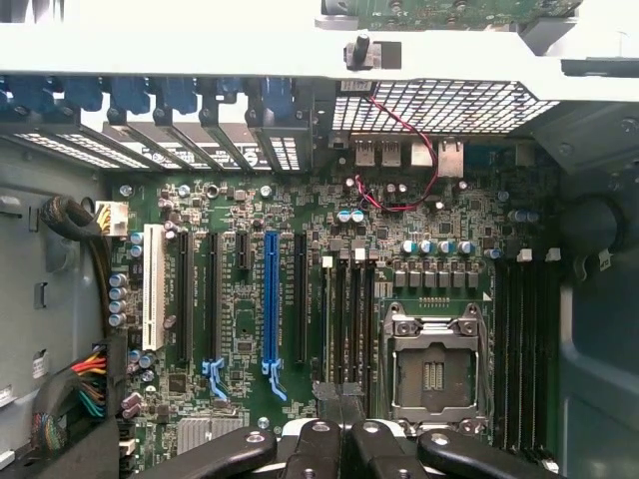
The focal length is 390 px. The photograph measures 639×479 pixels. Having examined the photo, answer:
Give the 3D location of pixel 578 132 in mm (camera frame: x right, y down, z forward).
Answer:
(135, -58, 203)

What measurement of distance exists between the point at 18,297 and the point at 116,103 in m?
0.12

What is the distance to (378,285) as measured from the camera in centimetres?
28.3

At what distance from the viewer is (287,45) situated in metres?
0.13

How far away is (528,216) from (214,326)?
0.23 m

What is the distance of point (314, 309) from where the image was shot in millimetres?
282

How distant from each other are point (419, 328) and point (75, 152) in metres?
0.24

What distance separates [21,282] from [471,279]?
275mm

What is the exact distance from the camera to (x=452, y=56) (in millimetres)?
132

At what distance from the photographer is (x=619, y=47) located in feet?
0.98

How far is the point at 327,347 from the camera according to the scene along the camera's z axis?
0.918 feet

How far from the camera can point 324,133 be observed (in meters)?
0.25

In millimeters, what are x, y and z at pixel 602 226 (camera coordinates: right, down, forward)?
(176, -11, 241)

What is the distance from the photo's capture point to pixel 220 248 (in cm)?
27.6

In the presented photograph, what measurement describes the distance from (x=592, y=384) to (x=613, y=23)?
10.67 inches

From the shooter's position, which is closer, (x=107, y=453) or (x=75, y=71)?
(x=75, y=71)

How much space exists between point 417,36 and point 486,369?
23.3 centimetres

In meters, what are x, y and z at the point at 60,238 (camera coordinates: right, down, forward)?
(-0.157, -0.004, 0.237)

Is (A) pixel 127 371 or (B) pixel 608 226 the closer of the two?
(B) pixel 608 226

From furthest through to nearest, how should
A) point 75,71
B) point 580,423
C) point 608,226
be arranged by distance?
point 580,423 > point 608,226 > point 75,71

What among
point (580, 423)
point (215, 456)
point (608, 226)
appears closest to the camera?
point (215, 456)

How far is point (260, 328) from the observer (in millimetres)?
282

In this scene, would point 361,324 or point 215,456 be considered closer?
point 215,456
